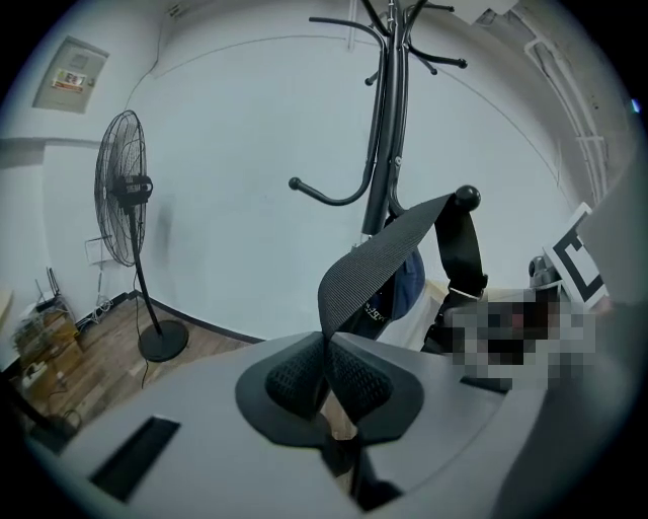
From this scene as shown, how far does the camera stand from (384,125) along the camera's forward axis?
0.18 metres

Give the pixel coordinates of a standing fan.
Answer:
[126,193]

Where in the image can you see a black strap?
[461, 249]

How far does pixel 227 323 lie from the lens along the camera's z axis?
3.398ft

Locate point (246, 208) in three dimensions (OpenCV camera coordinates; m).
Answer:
(-0.425, -0.273, 0.772)

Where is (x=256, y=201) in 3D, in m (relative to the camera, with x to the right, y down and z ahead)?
(-0.361, -0.305, 0.760)

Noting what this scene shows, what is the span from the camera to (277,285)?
90.1 cm

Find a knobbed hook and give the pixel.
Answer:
(465, 196)

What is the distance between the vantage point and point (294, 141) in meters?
0.67

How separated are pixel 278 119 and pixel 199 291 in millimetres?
1257

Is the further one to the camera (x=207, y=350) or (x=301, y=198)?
(x=207, y=350)

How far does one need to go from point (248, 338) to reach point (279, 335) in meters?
0.29

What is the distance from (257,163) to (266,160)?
0.05m

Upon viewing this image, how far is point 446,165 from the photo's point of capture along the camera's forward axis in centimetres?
68.7

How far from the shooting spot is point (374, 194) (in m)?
0.21

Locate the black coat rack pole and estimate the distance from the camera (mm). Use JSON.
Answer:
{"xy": [385, 133], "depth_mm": 179}

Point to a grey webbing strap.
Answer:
(381, 257)

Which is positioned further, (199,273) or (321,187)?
(199,273)

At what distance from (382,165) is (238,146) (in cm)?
87.6

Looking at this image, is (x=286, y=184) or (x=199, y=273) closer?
(x=286, y=184)

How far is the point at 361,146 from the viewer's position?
0.66 m

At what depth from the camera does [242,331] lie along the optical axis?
1047mm
